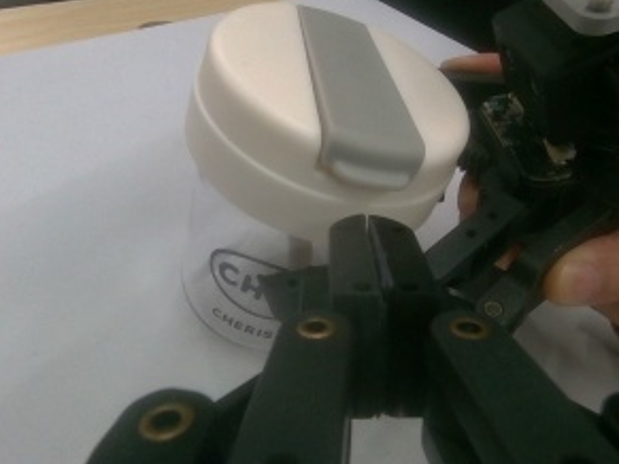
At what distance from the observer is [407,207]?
10.9 cm

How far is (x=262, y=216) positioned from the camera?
4.16 inches

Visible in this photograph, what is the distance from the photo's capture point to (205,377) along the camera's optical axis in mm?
183

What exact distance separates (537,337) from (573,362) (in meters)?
0.020

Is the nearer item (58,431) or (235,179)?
(235,179)

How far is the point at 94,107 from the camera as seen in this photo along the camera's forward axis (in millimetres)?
278

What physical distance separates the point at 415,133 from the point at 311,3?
0.431m

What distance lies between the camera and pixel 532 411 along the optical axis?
0.055 meters

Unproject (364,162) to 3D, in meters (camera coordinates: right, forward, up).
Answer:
(0.011, 0.093, 0.014)

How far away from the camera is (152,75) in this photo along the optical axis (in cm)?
31.5

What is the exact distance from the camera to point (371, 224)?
0.099 metres

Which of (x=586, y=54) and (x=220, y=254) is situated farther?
(x=220, y=254)

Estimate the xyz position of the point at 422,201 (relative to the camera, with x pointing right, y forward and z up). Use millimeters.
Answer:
(27, 112, 8)

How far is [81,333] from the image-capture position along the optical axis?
184 millimetres

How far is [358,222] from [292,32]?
6.3cm

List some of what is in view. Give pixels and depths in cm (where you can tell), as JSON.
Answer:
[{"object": "clear glass jar", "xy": [226, 284]}, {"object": "grey bar", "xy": [360, 88], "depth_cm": 10.9}]

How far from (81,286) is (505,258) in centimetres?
16.7

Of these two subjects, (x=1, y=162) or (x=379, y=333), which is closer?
(x=379, y=333)
